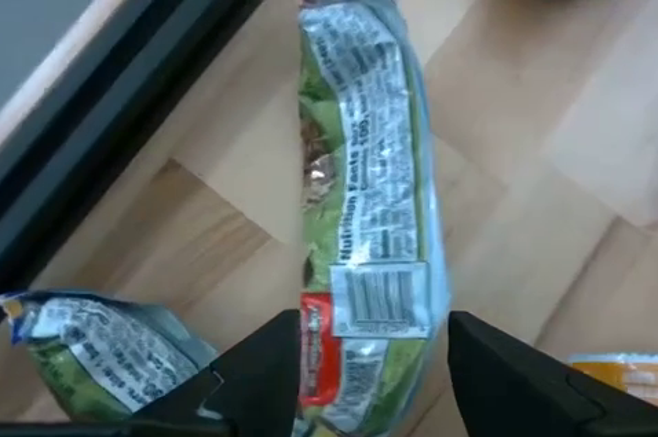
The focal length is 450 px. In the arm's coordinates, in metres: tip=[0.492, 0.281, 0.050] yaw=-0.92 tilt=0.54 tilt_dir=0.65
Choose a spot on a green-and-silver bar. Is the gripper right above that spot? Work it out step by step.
Green-and-silver bar: at (365, 234)
Going straight down, the gripper lands at: (375, 329)
Offset right in the image ≈ -0.002 m
Offset up in the image ≈ 0.023 m
Image right, in the arm's axes = (cos(yaw), sin(yaw)) = (cos(-0.92), sin(-0.92)) = (0.606, -0.796)
Image up, in the arm's axes = (-sin(yaw), cos(yaw)) = (0.796, 0.606)
Move = offset right · image right + offset up · image up = -0.002 · (0.606, -0.796) + 0.023 · (0.796, 0.606) = (0.017, 0.016) m
Target = tip + move = (0.492, 0.281) + (0.017, 0.016) = (0.509, 0.297) m
Length of the move = √(0.017² + 0.016²) = 0.023 m
Lined up (within 0.02 m)? 0.023 ≥ 0.02, so no
